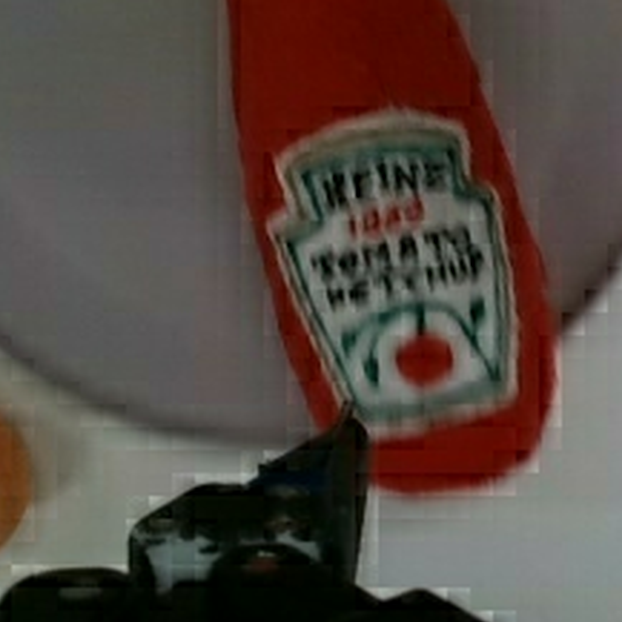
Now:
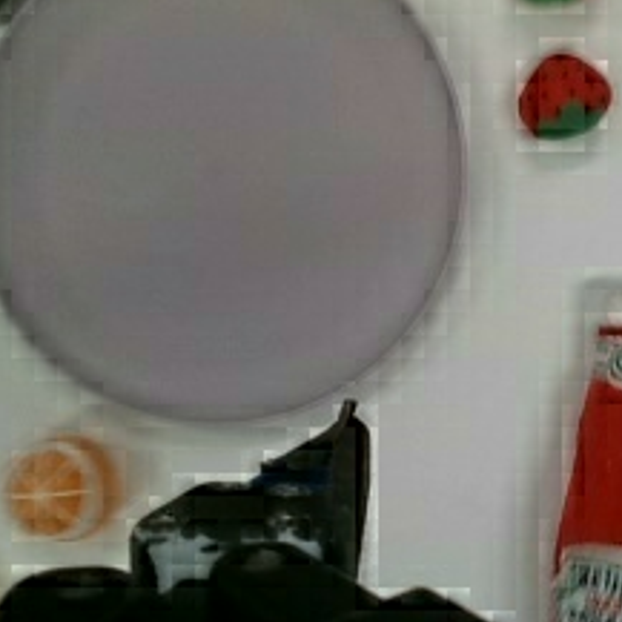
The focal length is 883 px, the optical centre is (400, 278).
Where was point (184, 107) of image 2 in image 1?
out of view
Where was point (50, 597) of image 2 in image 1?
on the gripper
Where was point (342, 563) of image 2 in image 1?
on the gripper
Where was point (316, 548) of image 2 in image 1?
on the gripper
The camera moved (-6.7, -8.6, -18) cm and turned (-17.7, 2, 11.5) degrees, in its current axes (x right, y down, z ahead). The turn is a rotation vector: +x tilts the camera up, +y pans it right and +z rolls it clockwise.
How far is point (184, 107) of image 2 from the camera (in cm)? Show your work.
Same point in image 1: out of view, so can't triangulate
Depth by eye ~ 38.7 cm
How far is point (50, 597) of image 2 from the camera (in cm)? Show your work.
Same point in image 1: it moves with the camera, so can't triangulate
Depth by eye ~ 9.4 cm
